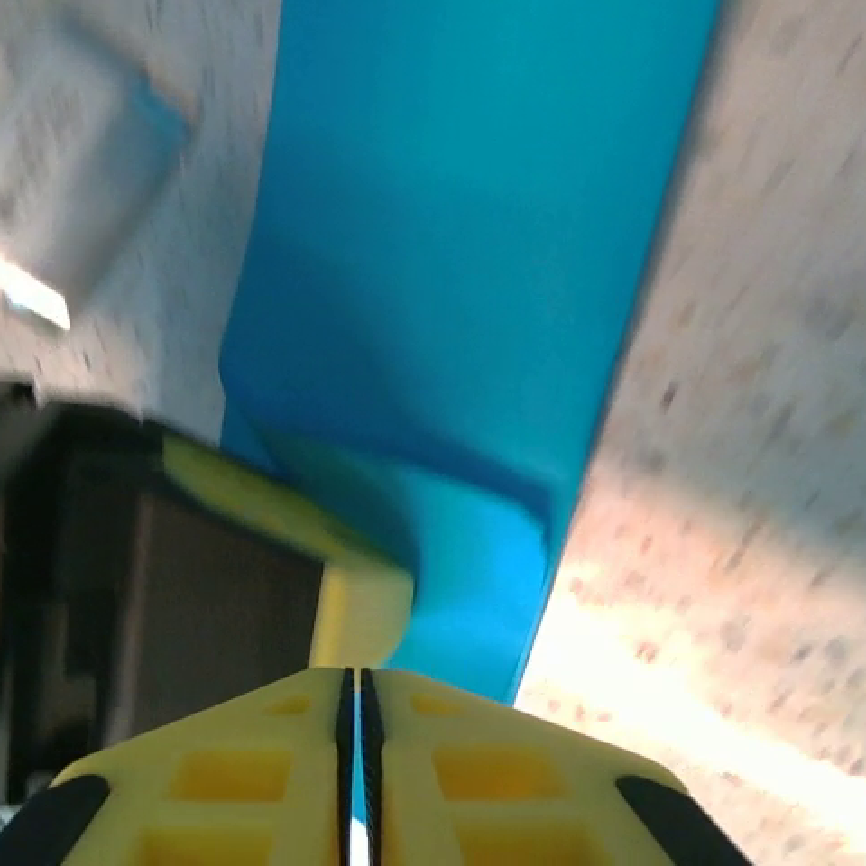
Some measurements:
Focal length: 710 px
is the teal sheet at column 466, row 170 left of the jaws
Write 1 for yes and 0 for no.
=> 0
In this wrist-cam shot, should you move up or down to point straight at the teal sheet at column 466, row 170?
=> Head up to aim at the teal sheet at column 466, row 170.
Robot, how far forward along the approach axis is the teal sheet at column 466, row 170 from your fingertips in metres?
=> 0.082m from the fingertips.
